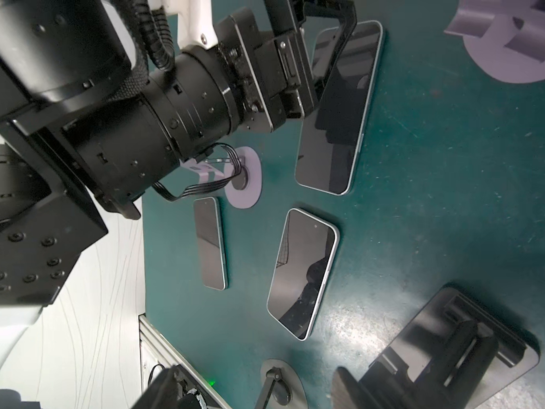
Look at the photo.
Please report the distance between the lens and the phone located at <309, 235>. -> 31.5 cm
